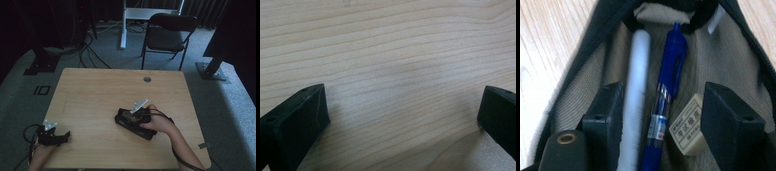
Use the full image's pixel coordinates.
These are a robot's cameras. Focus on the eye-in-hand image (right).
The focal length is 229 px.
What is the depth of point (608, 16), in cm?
10.4
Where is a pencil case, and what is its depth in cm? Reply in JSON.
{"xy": [586, 60], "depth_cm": 9.5}
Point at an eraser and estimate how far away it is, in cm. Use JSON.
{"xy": [687, 124], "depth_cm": 14.4}
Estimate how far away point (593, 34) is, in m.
0.099
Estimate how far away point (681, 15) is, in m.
0.173
